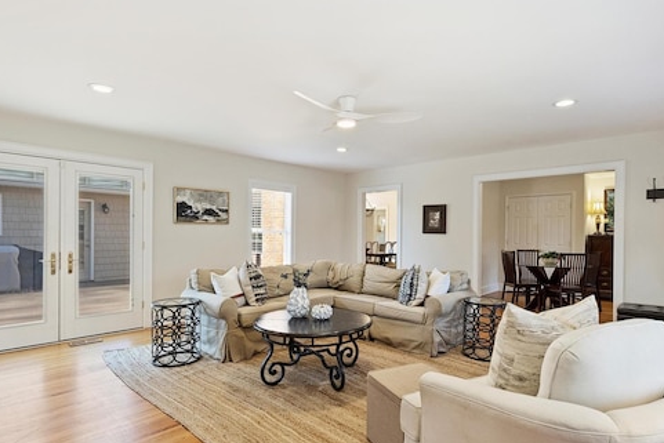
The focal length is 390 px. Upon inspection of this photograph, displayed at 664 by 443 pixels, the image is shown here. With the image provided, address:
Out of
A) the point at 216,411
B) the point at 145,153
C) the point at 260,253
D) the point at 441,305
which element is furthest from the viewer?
the point at 260,253

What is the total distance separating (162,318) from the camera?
12.4ft

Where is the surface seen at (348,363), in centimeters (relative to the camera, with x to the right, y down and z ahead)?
(16, 130, 353)

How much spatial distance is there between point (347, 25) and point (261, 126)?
2.30 metres

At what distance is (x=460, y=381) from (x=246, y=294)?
3.07 metres

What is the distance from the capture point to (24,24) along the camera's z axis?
94.3 inches

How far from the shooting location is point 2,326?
4.16 metres

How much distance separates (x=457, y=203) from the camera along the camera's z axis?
5.90 metres

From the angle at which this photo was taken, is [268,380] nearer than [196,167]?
Yes

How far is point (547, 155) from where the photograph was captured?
4.94 metres

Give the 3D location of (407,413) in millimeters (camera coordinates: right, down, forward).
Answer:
(326, 816, 1614)

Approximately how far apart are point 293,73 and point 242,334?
7.86 feet

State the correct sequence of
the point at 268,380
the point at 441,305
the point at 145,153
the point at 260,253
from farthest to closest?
the point at 260,253 → the point at 145,153 → the point at 441,305 → the point at 268,380

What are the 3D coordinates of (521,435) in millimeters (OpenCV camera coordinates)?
(562, 634, 1099)

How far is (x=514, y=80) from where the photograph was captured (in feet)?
9.52

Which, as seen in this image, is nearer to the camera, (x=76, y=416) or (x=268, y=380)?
(x=76, y=416)

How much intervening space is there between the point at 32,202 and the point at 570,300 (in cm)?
702

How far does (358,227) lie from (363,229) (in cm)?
12

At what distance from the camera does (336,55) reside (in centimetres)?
259

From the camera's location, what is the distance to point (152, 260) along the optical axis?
16.7 ft

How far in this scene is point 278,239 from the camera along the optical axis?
22.0ft

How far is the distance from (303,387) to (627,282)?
3886mm
